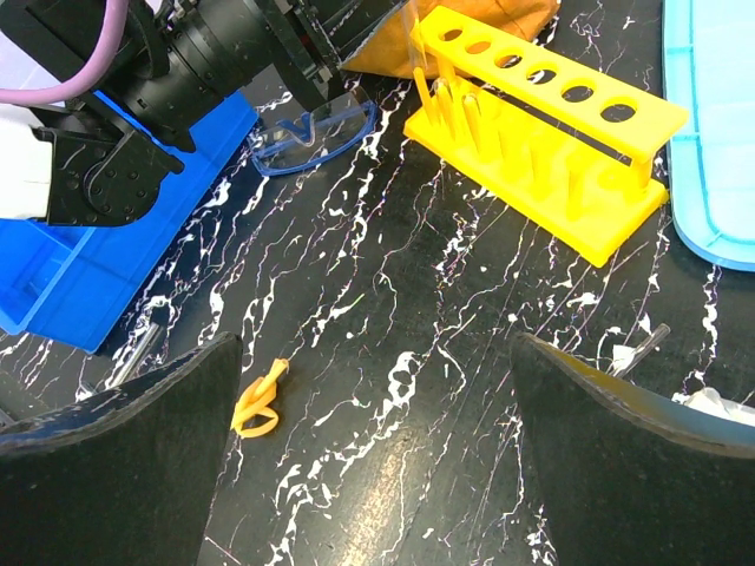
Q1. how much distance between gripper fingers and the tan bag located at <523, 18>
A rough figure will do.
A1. roughly 43 centimeters

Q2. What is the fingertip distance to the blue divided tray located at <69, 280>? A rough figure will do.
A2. roughly 42 centimeters

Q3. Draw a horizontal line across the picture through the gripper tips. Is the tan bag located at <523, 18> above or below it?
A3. above

